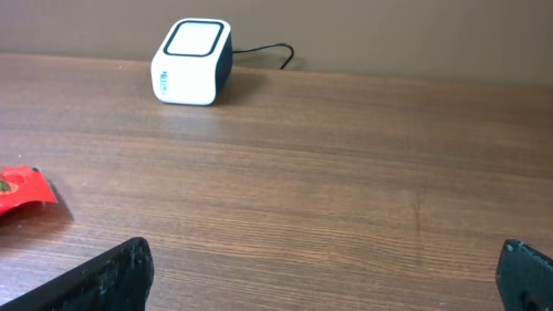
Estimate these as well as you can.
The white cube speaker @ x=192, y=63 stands 0.08 m high.
